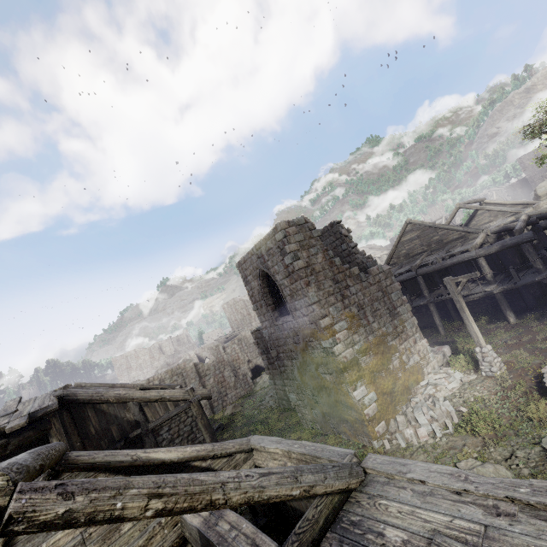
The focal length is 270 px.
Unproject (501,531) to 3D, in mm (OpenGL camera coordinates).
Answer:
(2742, -3103, -3293)

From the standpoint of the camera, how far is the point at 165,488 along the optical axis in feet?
11.1

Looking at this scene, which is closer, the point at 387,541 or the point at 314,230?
the point at 387,541

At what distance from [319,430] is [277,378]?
6115 millimetres

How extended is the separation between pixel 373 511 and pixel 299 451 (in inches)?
103

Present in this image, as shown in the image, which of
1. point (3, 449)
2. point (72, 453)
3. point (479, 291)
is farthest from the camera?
point (479, 291)

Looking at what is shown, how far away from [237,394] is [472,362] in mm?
23526

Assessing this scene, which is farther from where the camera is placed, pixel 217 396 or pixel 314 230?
pixel 217 396

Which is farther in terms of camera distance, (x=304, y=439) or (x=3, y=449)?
(x=304, y=439)

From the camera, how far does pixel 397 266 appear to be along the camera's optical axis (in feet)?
80.1

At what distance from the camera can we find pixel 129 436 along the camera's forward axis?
38.6 ft

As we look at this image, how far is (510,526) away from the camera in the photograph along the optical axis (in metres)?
3.29

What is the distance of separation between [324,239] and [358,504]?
15.3 metres

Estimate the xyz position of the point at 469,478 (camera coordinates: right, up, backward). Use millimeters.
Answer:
(2925, -3052, -4078)

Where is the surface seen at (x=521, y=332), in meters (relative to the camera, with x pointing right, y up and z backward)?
(13.77, -3.30, -15.17)

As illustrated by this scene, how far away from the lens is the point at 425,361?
14.5m

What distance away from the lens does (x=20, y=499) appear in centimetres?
272

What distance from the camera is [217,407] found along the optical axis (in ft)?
95.2

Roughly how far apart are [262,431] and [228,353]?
14.0m

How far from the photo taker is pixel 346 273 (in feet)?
45.2

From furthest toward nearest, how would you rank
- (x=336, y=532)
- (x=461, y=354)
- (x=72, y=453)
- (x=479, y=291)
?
(x=479, y=291) > (x=461, y=354) > (x=72, y=453) > (x=336, y=532)

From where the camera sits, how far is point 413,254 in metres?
23.3

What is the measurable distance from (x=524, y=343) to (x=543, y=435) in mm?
7359
